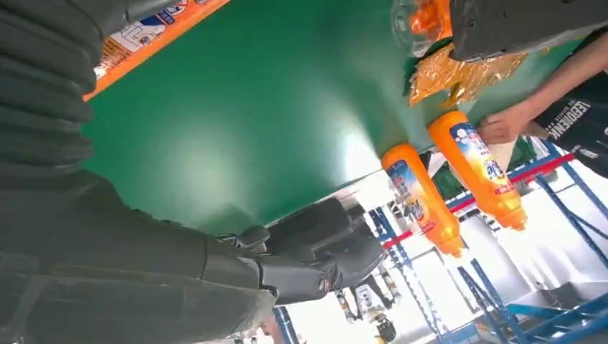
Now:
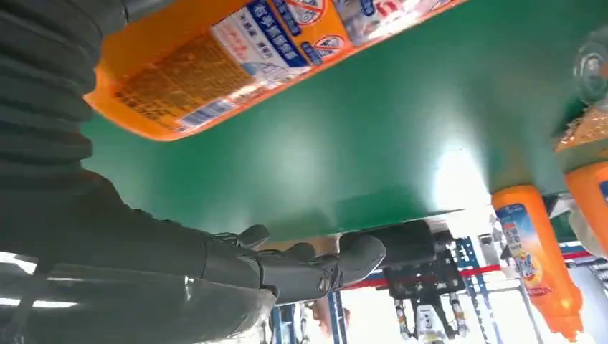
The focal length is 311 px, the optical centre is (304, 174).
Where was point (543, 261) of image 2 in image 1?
[427, 201]
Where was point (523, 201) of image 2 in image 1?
[403, 157]
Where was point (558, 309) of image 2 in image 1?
[445, 235]
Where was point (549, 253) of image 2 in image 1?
[430, 194]
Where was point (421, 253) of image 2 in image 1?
[338, 228]
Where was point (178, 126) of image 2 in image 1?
hidden
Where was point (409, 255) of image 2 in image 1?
[328, 231]
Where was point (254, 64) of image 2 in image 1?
hidden
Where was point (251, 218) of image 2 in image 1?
hidden
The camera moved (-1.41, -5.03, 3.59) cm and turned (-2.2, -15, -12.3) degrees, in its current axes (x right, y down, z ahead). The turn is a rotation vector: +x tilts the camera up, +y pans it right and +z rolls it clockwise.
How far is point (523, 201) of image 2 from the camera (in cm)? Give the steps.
In image 1: (403, 157)
Lens distortion: small
Corrected for the turn = (403, 157) rotated by (2.2, 15, 12.3) degrees = (506, 176)
Disparity in y = 176 - 201 = -25 px
Pixels from centre = 176 - 174 = 2 px
Depth = (focal length * move down - pixels from centre * move ahead) / disparity = (311 * (-5.03) - 2 * 3.59) / (-25) = (-1564.33 - 7.18) / (-25) = -1571.51 / (-25) = 62.9 cm
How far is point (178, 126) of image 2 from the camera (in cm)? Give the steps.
In image 1: hidden, so can't triangulate
Depth ≈ 17.9 cm
